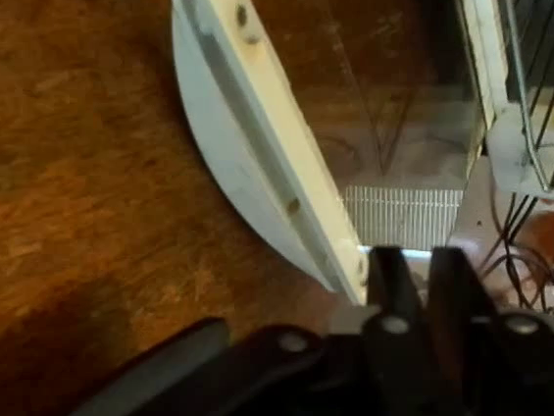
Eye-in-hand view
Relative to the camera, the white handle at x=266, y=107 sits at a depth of 8.1in.
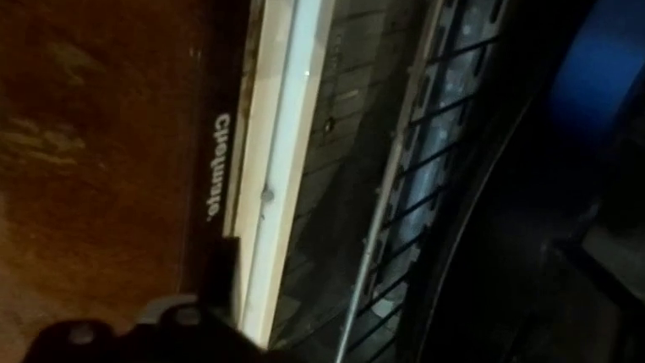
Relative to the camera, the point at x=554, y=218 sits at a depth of 9.6in.
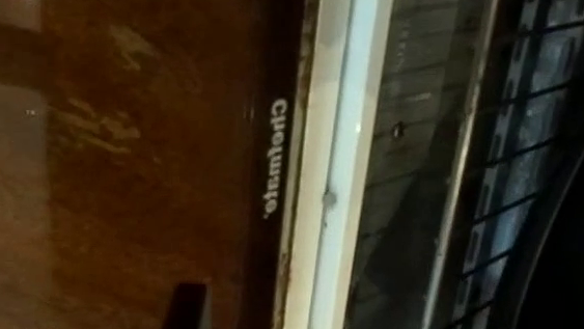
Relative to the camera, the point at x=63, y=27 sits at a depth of 7.7in.
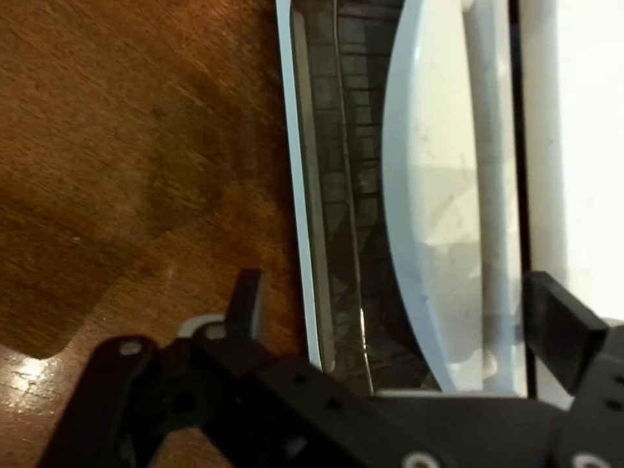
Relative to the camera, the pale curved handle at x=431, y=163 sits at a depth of 5.2in.
